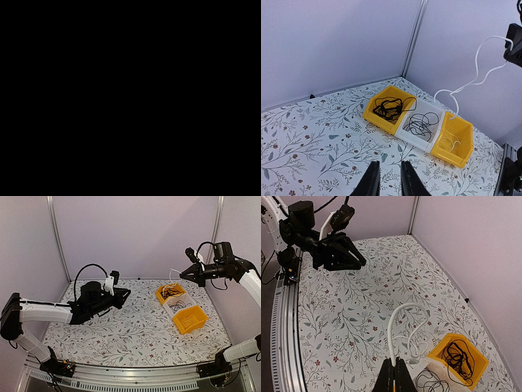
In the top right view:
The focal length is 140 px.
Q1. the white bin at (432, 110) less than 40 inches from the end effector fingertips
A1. yep

